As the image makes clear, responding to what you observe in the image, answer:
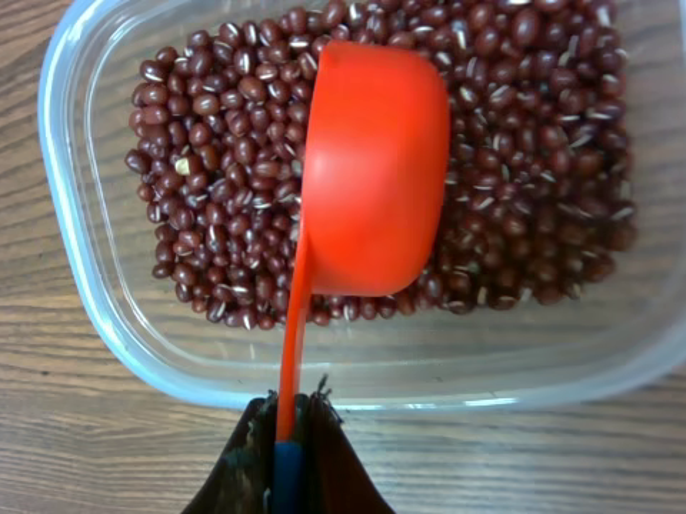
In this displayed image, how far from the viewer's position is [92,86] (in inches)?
4.73

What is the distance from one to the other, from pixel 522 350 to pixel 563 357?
1.4 centimetres

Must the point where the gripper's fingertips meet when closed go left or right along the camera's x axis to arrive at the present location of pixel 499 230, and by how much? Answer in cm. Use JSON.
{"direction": "right", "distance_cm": 5.2}

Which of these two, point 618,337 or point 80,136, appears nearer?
point 80,136

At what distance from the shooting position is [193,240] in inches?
5.56

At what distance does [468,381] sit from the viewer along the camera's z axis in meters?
0.18

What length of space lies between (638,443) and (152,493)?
0.22 meters

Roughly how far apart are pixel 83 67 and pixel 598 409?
19.9cm

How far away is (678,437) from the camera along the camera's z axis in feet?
0.56

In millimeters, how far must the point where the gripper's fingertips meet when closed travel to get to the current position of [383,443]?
113

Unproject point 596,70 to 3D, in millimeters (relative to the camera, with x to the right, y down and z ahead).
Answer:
(61, -45, 116)

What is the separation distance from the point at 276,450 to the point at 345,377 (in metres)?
0.12

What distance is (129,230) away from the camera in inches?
7.90

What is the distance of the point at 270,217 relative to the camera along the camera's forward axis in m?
0.14

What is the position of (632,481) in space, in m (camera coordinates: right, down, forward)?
(0.104, 0.081, 0.176)

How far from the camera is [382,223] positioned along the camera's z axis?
97mm

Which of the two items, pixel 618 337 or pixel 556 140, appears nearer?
pixel 556 140

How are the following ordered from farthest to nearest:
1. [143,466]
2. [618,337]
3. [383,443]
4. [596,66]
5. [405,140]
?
[143,466] > [383,443] > [618,337] > [596,66] > [405,140]

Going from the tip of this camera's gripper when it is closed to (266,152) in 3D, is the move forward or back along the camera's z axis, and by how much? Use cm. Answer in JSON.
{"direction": "forward", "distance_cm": 4.1}

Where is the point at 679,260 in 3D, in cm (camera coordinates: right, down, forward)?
(10.8, 0.1, 15.9)

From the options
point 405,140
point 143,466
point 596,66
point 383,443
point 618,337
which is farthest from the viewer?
point 143,466

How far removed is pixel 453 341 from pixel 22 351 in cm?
22.3

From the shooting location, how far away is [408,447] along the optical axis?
0.19m

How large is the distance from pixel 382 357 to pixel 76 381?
0.532 ft

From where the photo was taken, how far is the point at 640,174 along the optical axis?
15.6cm

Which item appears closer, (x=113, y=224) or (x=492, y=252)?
(x=492, y=252)

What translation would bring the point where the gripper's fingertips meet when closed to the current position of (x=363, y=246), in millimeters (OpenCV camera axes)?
(13, -37, 3)
